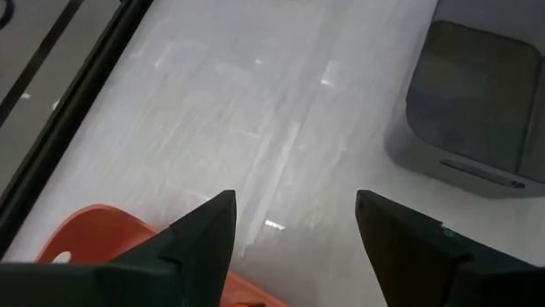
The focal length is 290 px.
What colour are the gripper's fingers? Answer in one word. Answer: Black
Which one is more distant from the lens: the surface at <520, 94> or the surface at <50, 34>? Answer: the surface at <50, 34>
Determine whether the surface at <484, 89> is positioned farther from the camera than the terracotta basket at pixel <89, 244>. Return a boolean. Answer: true
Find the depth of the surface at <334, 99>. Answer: 0.304m
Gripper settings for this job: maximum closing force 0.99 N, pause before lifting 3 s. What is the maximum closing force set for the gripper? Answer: The maximum closing force is set to 0.99 N.
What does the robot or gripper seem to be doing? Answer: An empty gripper is held over a pale surface with a couple of containers on it, perhaps about to pick something up or having just put it down.
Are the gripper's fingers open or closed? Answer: Open, with a gap between
